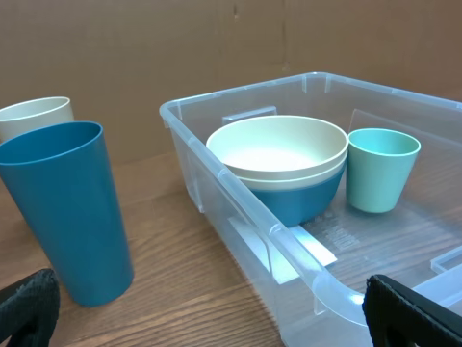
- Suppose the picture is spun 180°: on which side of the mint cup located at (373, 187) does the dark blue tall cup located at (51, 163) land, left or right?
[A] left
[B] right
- B
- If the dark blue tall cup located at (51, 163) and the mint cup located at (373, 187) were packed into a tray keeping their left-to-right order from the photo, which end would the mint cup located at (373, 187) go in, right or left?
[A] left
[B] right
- B
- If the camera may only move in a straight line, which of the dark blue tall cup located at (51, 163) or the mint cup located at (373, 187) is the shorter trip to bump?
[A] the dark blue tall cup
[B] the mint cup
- A
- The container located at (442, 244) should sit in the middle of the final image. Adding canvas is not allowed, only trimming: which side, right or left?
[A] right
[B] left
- B
